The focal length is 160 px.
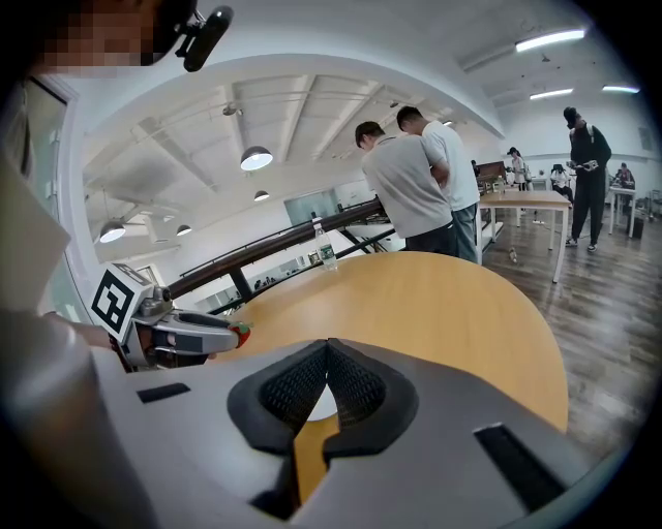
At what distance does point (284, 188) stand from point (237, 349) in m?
6.10

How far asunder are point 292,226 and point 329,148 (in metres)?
3.43

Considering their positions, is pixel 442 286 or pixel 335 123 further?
pixel 335 123

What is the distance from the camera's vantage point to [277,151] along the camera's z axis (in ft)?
15.06

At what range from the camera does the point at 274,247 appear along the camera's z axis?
77.2cm

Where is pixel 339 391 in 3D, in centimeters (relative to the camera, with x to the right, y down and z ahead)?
(0.6, 8.4, 8.5)

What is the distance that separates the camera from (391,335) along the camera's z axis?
0.30 m

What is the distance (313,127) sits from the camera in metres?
3.85

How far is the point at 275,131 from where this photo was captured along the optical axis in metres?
3.53

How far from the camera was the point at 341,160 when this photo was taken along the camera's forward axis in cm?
601.7

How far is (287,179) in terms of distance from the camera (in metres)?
5.44

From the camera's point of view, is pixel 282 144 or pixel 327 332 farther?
pixel 282 144

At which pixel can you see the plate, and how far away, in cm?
(323, 406), 19.6 cm

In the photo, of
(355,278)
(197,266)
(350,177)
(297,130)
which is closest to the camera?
(355,278)

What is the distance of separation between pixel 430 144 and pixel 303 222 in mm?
5623

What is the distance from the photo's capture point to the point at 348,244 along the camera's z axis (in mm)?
4387

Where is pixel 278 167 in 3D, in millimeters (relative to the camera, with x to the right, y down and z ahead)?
(-1983, -3557, 5239)

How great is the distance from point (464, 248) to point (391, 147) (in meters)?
0.84
